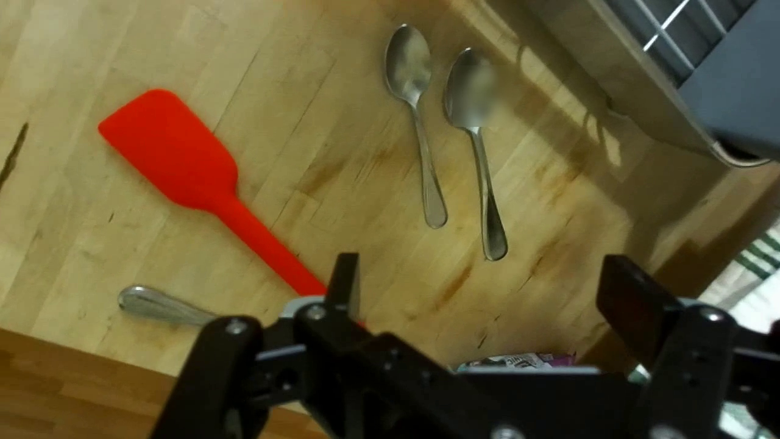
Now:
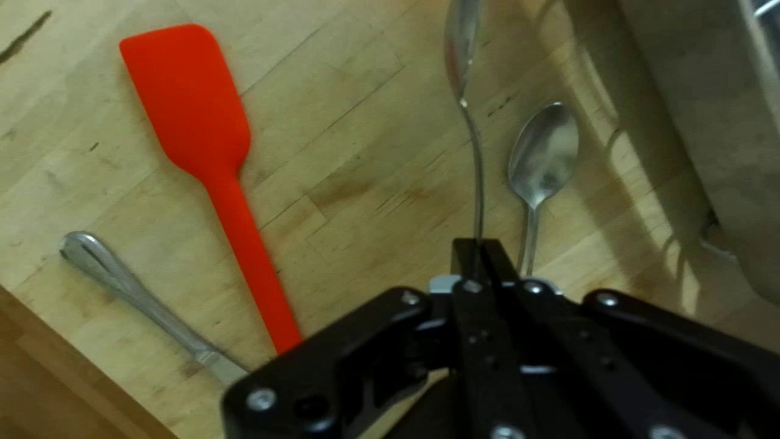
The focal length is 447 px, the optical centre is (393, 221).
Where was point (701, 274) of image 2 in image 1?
[616, 133]
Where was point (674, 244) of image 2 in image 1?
[590, 118]
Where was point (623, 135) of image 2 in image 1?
[526, 49]
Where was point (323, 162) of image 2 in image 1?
[300, 159]
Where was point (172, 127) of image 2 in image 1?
[169, 178]
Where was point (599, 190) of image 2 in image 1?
[521, 99]
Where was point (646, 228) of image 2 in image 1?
[566, 114]
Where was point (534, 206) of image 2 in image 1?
[475, 130]
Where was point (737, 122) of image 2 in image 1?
[597, 37]
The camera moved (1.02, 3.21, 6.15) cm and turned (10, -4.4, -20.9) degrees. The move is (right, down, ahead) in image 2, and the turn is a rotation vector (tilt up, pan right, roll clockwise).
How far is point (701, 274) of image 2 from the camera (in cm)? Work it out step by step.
Same point in image 1: (616, 133)
Lens distortion: small
With the camera's turn undone = (616, 133) rotated by (-10, 4.4, 20.9) degrees = (663, 303)
Shift in x = 663 - 701 = -38 px
Pixels from centre = 663 - 393 = 270 px
Depth = (focal length · move right - pixels from centre · move ahead) / shift = (447 · 1.02 - 270 · 6.15) / (-38) = (455.94 - 1660.5) / (-38) = -1204.56 / (-38) = 31.7 cm
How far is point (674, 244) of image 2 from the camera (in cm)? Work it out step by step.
Same point in image 1: (590, 118)
Lens distortion: small
With the camera's turn undone = (590, 118) rotated by (-10, 4.4, 20.9) degrees = (640, 279)
Shift in y = 279 - 244 = 35 px
Pixels from centre = 279 - 221 = 58 px
Depth = (focal length · move down - pixels from centre · move ahead) / shift = (447 · 3.21 - 58 · 6.15) / 35 = (1434.87 - 356.7) / 35 = 1078.17 / 35 = 30.8 cm
